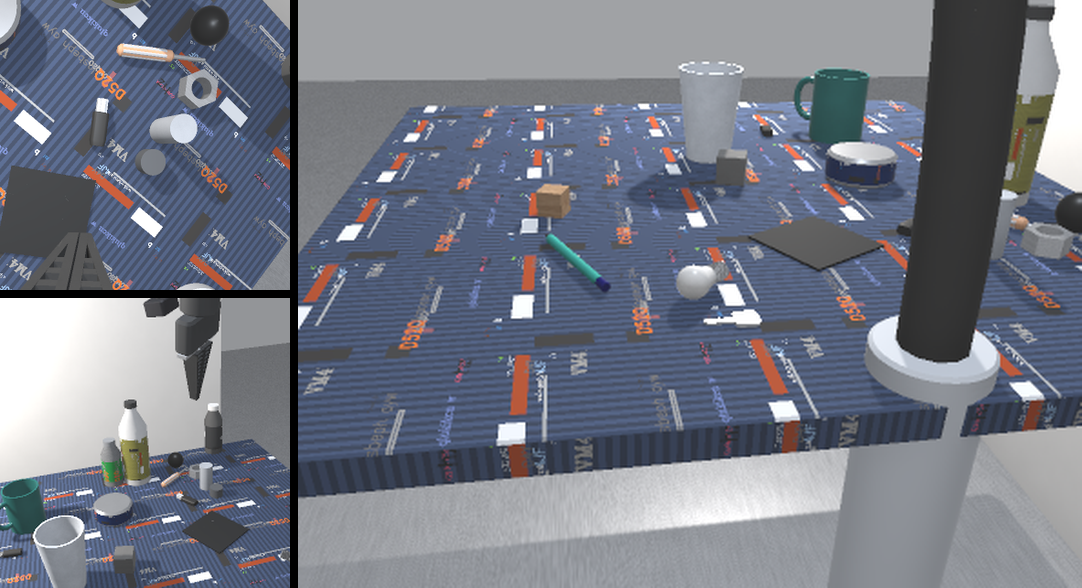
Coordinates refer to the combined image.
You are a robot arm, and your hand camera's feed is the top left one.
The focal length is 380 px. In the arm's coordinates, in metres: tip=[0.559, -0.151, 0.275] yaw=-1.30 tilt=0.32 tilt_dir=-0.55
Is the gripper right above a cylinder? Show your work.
Cylinder: pixel (150, 162)
Going straight down, the gripper lands at: (38, 182)
Gap right in the image: about 0.122 m
Gap up in the image: about 0.024 m
Image right, in the arm's axes = (cos(yaw), sin(yaw)) = (cos(-1.30), sin(-1.30)) = (0.267, -0.964)
Image up, in the arm's axes = (-sin(yaw), cos(yaw)) = (0.964, 0.267)
Move = gap right * image right + gap up * image up = 0.122 * (0.267, -0.964) + 0.024 * (0.964, 0.267) = (0.056, -0.111) m
Goal = tip + move = (0.559, -0.151) + (0.056, -0.111) = (0.615, -0.262) m
Length of the move = sqrt(0.056^2 + (-0.111)^2) = 0.124 m
Lined up (within 0.02 m)? 0.124 >= 0.02, so no
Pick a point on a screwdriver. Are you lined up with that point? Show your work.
Screwdriver: pixel (152, 53)
Going straight down, the gripper lands at: (38, 182)
Gap right in the image: about 0.122 m
Gap up in the image: about 0.146 m
Image right, in the arm's axes = (cos(yaw), sin(yaw)) = (cos(-1.30), sin(-1.30)) = (0.267, -0.964)
Image up, in the arm's axes = (-sin(yaw), cos(yaw)) = (0.964, 0.267)
Move = gap right * image right + gap up * image up = 0.122 * (0.267, -0.964) + 0.146 * (0.964, 0.267) = (0.173, -0.079) m
Goal = tip + move = (0.559, -0.151) + (0.173, -0.079) = (0.732, -0.230) m
Length of the move = sqrt(0.173^2 + (-0.079)^2) = 0.190 m
Lined up (within 0.02 m)? 0.190 >= 0.02, so no
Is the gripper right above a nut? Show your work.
Nut: pixel (207, 87)
Going straight down, the gripper lands at: (38, 182)
Gap right in the image: about 0.192 m
Gap up in the image: about 0.114 m
Image right, in the arm's axes = (cos(yaw), sin(yaw)) = (cos(-1.30), sin(-1.30)) = (0.267, -0.964)
Image up, in the arm's axes = (-sin(yaw), cos(yaw)) = (0.964, 0.267)
Move = gap right * image right + gap up * image up = 0.192 * (0.267, -0.964) + 0.114 * (0.964, 0.267) = (0.161, -0.155) m
Goal = tip + move = (0.559, -0.151) + (0.161, -0.155) = (0.720, -0.306) m
Length of the move = sqrt(0.161^2 + (-0.155)^2) = 0.223 m
Lined up (within 0.02 m)? 0.223 >= 0.02, so no
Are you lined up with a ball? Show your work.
Ball: pixel (210, 25)
Going straight down, the gripper lands at: (38, 182)
Gap right in the image: about 0.178 m
Gap up in the image: about 0.173 m
Image right, in the arm's axes = (cos(yaw), sin(yaw)) = (cos(-1.30), sin(-1.30)) = (0.267, -0.964)
Image up, in the arm's axes = (-sin(yaw), cos(yaw)) = (0.964, 0.267)
Move = gap right * image right + gap up * image up = 0.178 * (0.267, -0.964) + 0.173 * (0.964, 0.267) = (0.214, -0.125) m
Goal = tip + move = (0.559, -0.151) + (0.214, -0.125) = (0.773, -0.276) m
Length of the move = sqrt(0.214^2 + (-0.125)^2) = 0.248 m
Lined up (within 0.02 m)? 0.248 >= 0.02, so no
